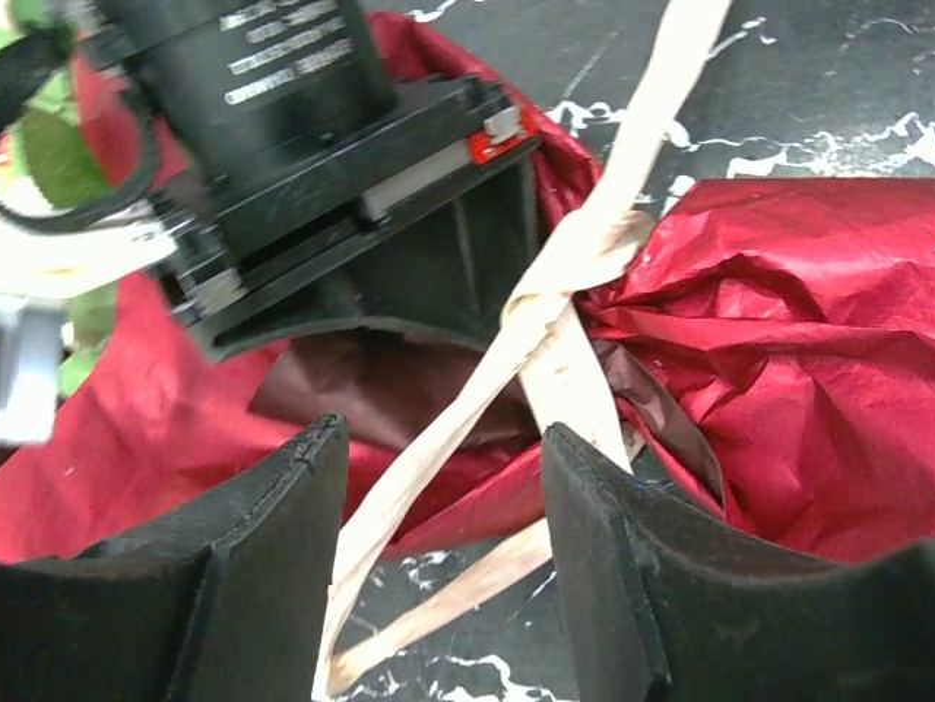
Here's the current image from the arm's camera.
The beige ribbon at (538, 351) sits 2 inches from the gripper's fingertips.
